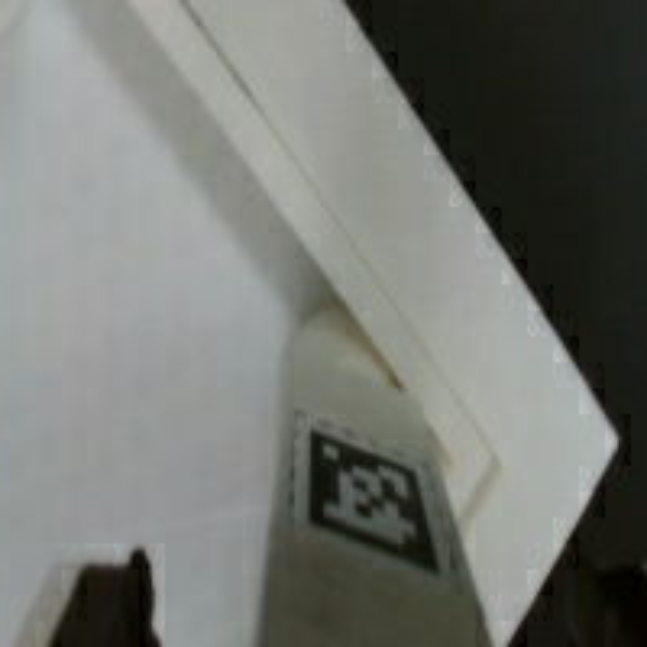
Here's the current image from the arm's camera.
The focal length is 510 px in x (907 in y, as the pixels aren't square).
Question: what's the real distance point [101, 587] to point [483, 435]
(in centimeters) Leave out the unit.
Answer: 8.2

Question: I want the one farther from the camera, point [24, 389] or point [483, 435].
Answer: point [24, 389]

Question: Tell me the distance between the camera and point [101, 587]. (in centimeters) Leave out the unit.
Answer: 7.6

